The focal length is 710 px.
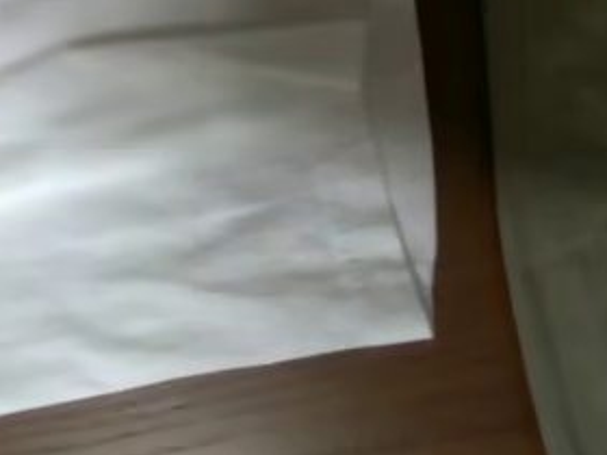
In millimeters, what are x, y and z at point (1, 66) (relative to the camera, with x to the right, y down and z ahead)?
(-83, -44, 199)

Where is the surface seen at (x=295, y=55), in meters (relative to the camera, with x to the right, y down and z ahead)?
(-0.002, -0.049, 0.203)

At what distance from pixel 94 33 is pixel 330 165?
2.95 inches

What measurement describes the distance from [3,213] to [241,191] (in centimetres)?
6.6

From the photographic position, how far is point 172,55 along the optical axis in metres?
0.201

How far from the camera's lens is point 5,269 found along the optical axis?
20.1cm

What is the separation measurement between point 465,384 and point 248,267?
0.074 m

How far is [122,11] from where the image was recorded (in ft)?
0.656

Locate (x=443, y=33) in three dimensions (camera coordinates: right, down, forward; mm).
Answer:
(41, -56, 205)

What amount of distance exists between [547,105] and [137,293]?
0.130 m

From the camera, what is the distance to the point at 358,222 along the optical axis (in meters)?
0.206

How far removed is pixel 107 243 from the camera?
20.2 centimetres

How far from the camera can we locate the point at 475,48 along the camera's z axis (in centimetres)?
20.5

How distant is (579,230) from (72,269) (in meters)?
0.147

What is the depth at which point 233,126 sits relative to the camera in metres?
0.203

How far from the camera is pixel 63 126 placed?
20.0 centimetres

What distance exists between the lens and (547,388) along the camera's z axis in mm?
206

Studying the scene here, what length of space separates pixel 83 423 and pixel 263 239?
0.075 metres
